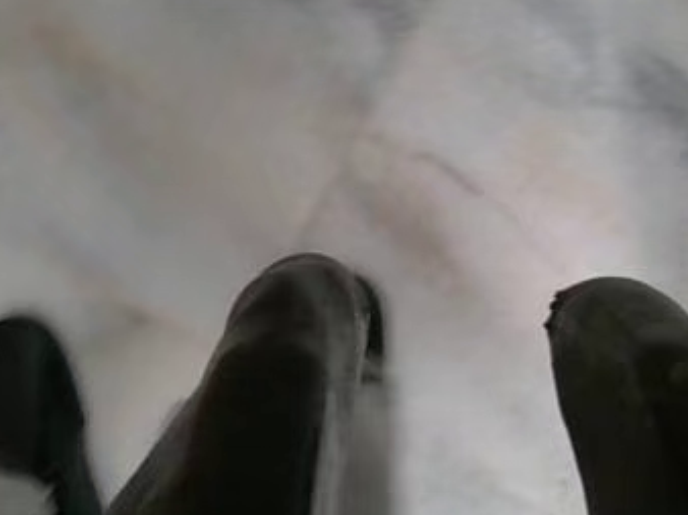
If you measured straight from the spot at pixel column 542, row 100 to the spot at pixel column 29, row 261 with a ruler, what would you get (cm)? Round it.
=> 42 centimetres
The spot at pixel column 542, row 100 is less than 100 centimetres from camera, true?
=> yes
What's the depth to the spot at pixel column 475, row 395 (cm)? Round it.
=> 63 centimetres
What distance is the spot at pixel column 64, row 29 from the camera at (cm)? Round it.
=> 64 centimetres
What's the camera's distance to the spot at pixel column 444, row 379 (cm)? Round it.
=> 63 centimetres
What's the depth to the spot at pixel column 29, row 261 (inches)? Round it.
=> 26 inches
